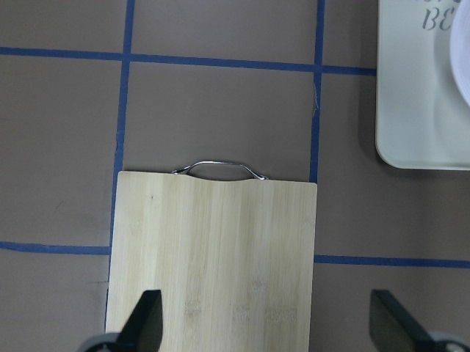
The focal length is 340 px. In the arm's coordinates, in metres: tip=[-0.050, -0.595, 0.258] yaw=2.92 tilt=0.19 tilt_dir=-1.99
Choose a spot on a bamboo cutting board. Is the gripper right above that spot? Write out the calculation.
Bamboo cutting board: at (224, 247)
Going straight down, the gripper lands at: (241, 240)
Offset right in the image ≈ -0.022 m
Offset up in the image ≈ -0.008 m
Image right, in the arm's axes = (cos(yaw), sin(yaw)) = (cos(2.92), sin(2.92)) = (-0.976, 0.220)
Image up, in the arm's axes = (-sin(yaw), cos(yaw)) = (-0.220, -0.976)
Move = offset right * image right + offset up * image up = -0.022 * (-0.976, 0.220) + (-0.008) * (-0.220, -0.976) = (0.023, 0.003) m
Goal = tip + move = (-0.050, -0.595) + (0.023, 0.003) = (-0.027, -0.592) m
Distance to move = sqrt(0.023^2 + 0.003^2) = 0.023 m
Lined up (within 0.02 m)? 0.023 >= 0.02, so no
